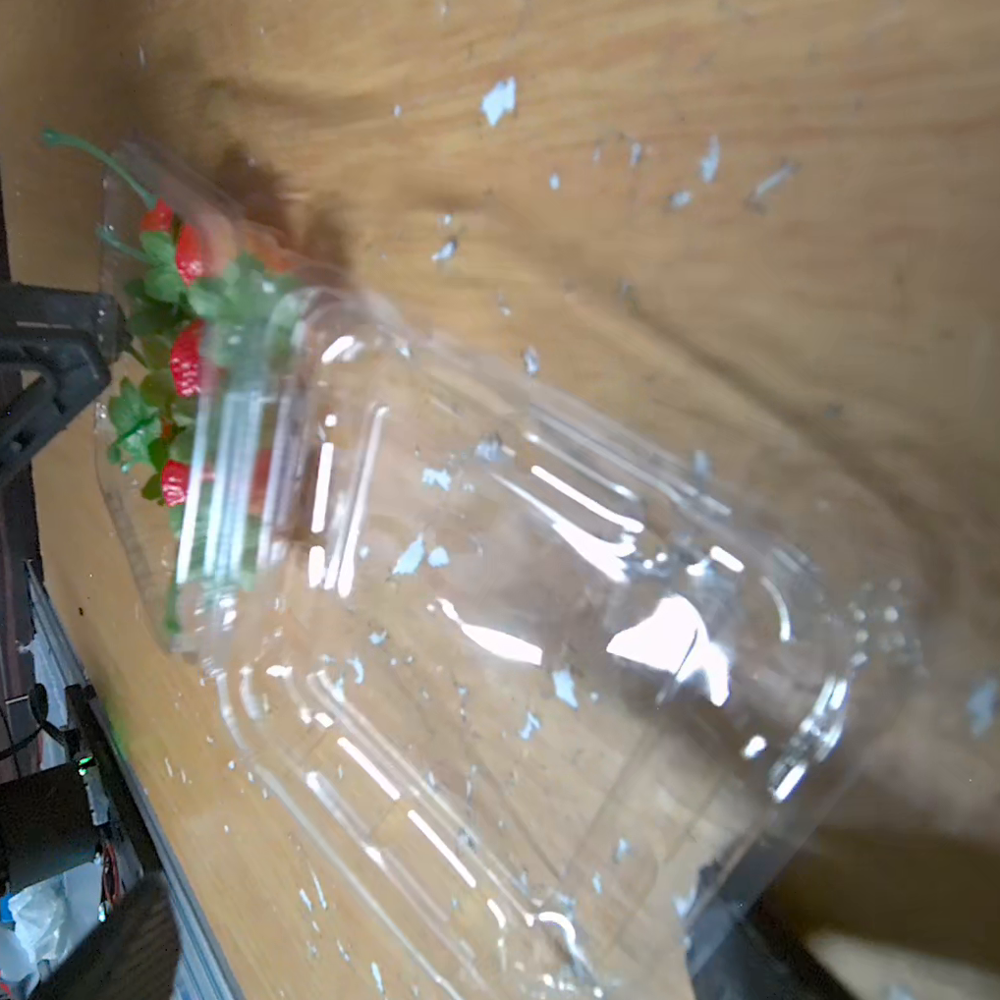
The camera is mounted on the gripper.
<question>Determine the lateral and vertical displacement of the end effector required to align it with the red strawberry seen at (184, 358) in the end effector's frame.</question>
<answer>left by 57 mm, then up by 51 mm</answer>
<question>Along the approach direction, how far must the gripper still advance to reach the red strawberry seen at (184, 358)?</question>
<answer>103 mm</answer>
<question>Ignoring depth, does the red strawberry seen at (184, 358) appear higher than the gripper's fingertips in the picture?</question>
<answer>yes</answer>
